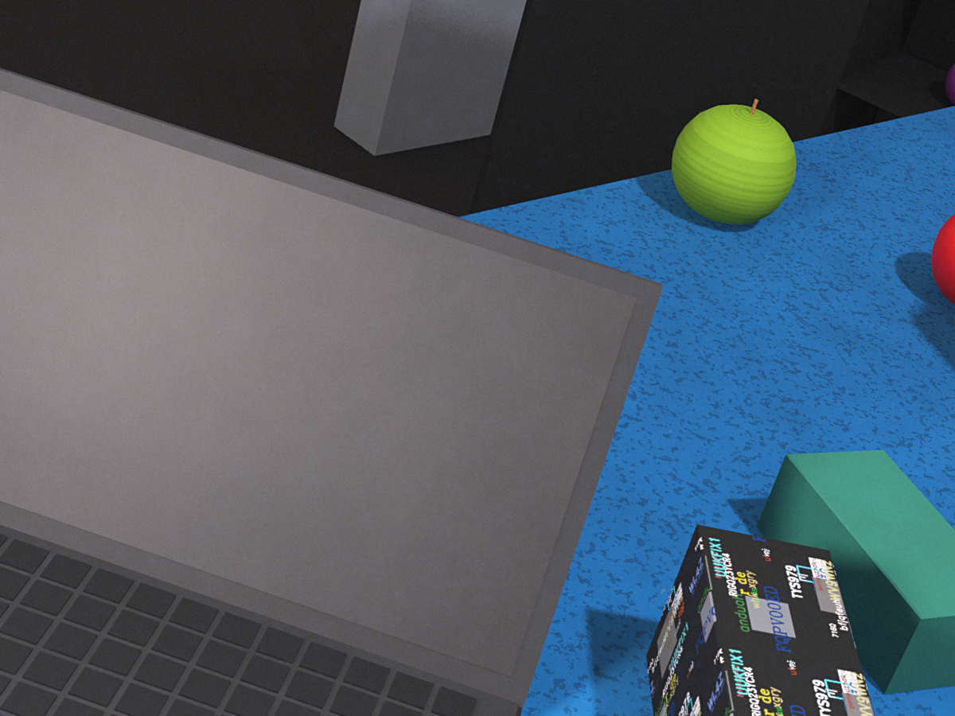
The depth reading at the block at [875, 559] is 82 cm.
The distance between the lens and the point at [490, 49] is 323 cm.
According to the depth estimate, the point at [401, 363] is 74 cm from the camera.
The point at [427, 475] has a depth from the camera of 74 cm.
